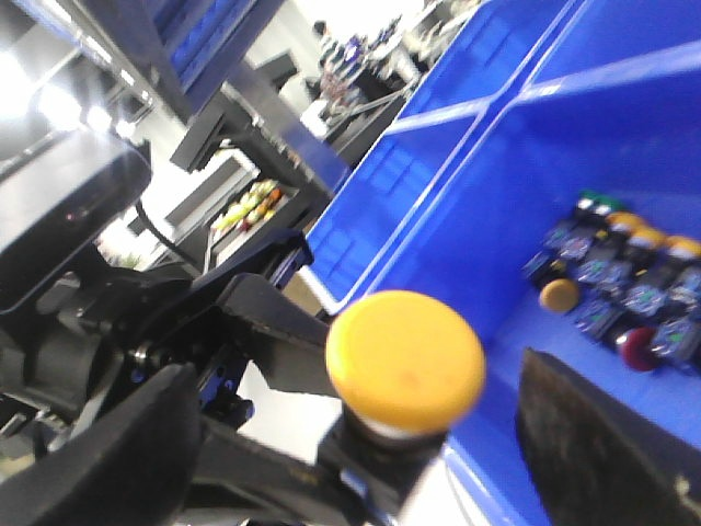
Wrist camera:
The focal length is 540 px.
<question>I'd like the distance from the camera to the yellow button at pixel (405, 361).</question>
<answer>13 cm</answer>
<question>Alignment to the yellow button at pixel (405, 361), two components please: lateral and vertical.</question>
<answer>right by 1 cm; up by 0 cm</answer>
